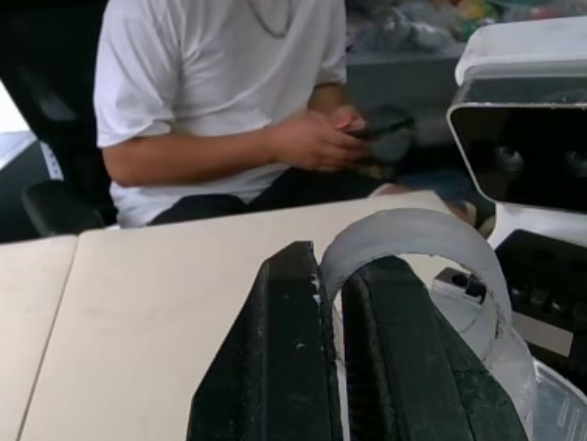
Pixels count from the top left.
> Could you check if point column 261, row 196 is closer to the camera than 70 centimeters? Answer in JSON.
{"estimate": false}
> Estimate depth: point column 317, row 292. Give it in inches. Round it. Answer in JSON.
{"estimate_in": 3}
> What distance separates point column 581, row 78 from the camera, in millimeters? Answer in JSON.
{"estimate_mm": 137}
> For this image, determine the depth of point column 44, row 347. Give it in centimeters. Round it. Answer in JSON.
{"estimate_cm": 46}
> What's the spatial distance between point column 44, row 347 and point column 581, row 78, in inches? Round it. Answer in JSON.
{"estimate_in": 17}
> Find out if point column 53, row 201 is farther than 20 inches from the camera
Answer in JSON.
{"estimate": true}
